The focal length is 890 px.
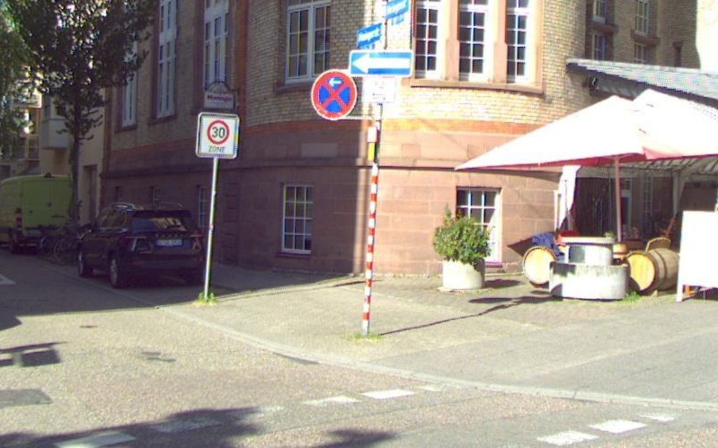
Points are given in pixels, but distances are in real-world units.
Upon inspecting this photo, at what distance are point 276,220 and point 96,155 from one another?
1676cm

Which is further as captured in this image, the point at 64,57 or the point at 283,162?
the point at 64,57

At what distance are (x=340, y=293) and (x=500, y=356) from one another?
5.78 m

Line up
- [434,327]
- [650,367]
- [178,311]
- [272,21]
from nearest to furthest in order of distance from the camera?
1. [650,367]
2. [434,327]
3. [178,311]
4. [272,21]

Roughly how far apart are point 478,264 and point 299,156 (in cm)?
511

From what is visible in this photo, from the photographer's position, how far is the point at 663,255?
584 inches

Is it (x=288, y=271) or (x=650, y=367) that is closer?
(x=650, y=367)

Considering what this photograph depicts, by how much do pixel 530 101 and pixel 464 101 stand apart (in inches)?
59.5

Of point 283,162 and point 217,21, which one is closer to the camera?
point 283,162

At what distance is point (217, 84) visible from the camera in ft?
69.3

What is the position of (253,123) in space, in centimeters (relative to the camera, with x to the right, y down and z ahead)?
(-249, -227, 2080)

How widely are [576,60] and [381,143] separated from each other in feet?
15.7

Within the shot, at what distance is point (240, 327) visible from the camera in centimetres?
1140

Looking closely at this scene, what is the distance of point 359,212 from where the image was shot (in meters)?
18.5

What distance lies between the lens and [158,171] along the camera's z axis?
26.9 meters

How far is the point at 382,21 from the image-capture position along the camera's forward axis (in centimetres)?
1843

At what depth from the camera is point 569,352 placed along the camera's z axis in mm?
10092

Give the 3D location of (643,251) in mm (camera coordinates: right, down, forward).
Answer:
(4525, 423, 15025)

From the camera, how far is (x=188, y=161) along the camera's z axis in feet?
81.8

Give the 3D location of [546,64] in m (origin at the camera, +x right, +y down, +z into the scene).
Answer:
(3.87, -3.24, 19.20)

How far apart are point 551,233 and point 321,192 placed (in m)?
4.88

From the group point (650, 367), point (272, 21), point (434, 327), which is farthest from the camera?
point (272, 21)

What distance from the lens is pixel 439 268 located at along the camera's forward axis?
18.3 m
